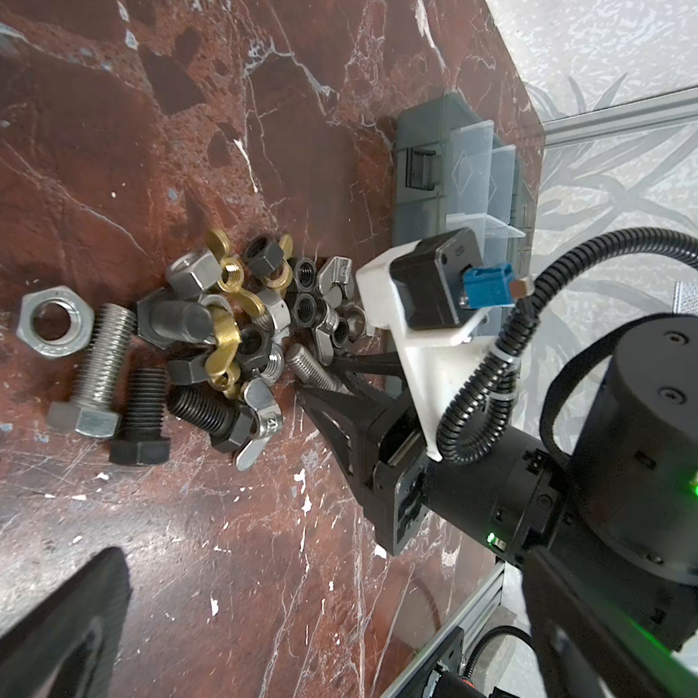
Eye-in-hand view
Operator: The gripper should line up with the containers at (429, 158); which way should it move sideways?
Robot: right
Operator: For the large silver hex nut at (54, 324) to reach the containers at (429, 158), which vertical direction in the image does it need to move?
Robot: up
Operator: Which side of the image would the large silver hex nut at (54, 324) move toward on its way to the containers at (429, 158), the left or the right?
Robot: right
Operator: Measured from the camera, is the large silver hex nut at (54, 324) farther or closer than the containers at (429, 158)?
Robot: closer
